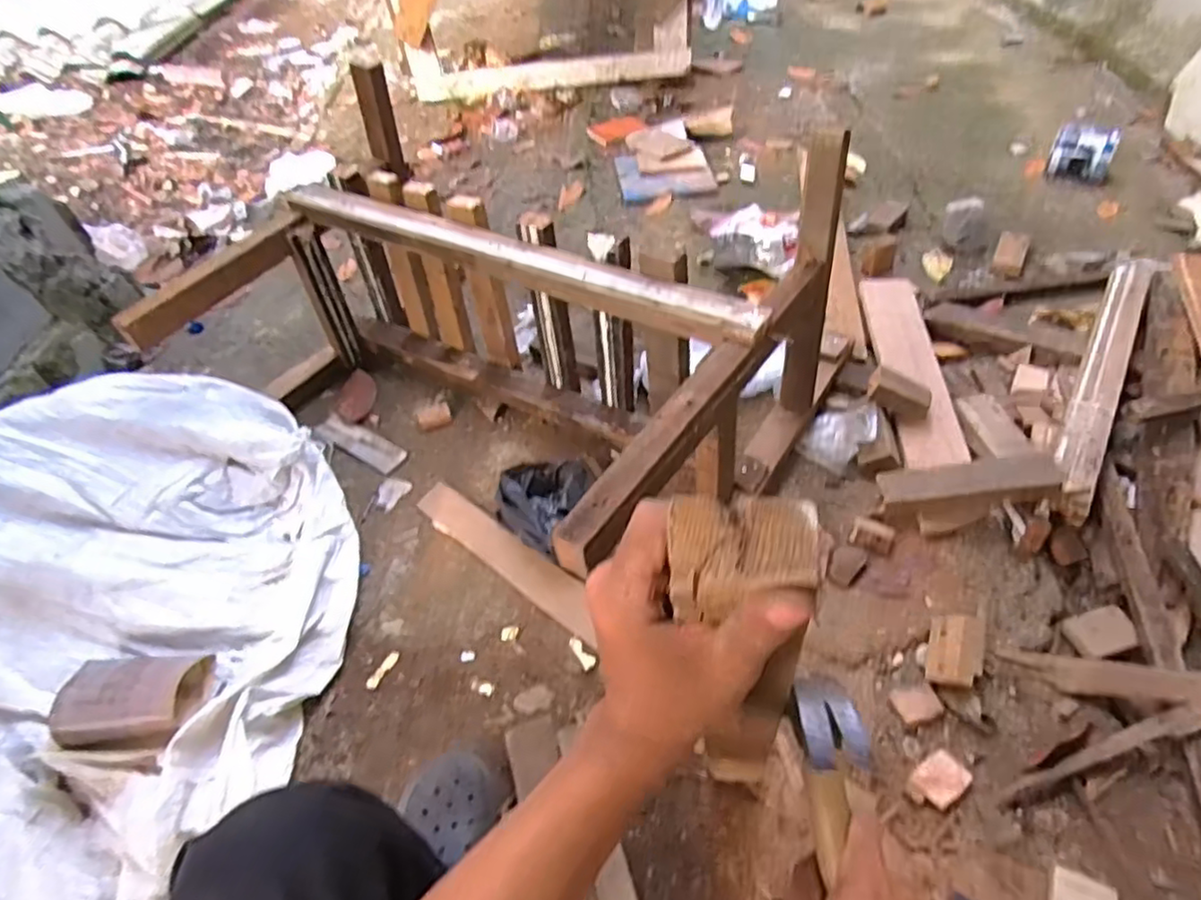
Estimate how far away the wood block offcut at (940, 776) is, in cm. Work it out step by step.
Endpoints: (957, 758), (921, 802)
True span ≈ 6.8 cm
Span in the image = √((957 - 921)² + (802 - 758)²) = 57 px
Focal length ≈ 680 px
Distance = focal length × true span / span in the image = 680 × 6.8 / 57 = 81.1 cm
